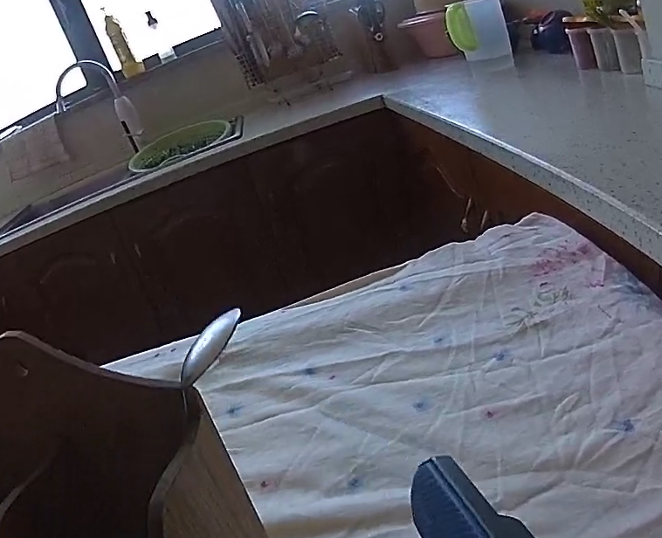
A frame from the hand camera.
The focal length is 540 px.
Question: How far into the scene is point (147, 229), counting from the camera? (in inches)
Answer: 49.2 inches

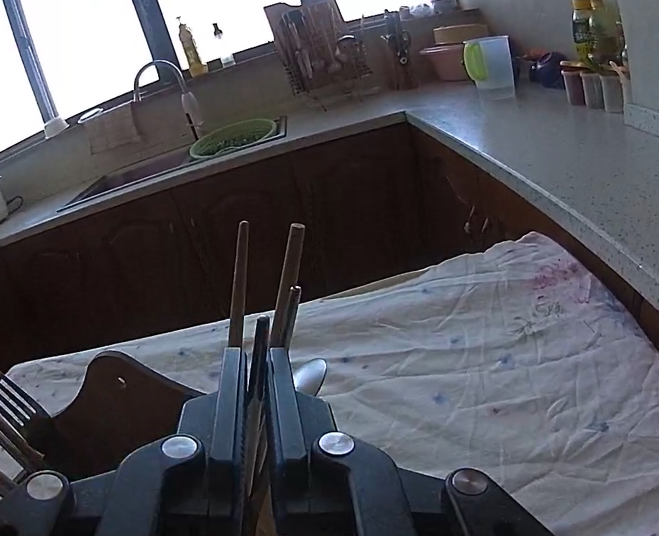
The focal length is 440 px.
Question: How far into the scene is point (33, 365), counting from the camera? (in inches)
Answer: 20.6 inches

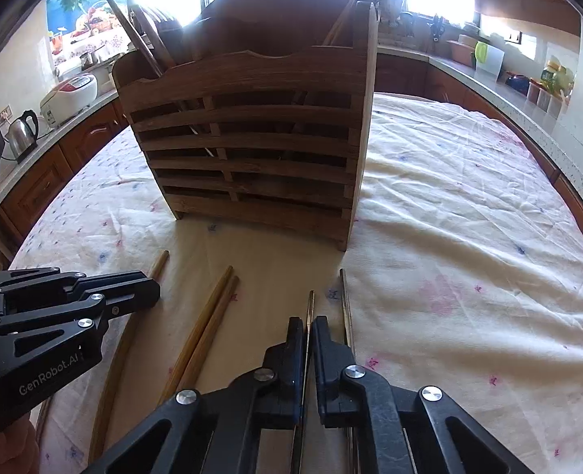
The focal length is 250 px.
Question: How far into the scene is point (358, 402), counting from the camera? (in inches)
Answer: 2.5 inches

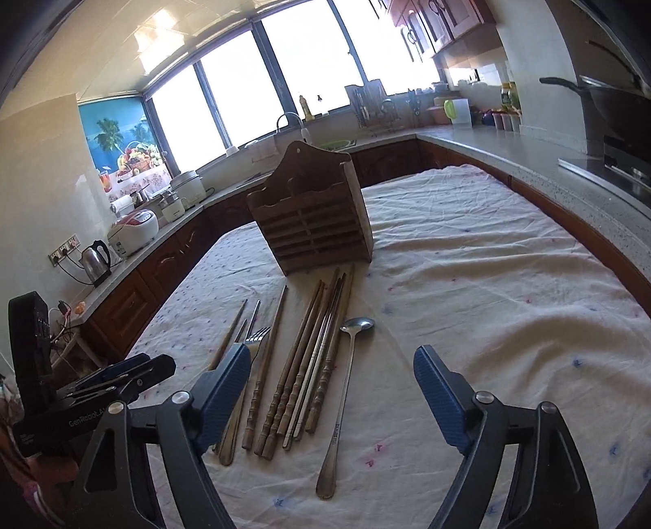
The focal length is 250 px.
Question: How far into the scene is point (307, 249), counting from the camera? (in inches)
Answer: 14.0 inches

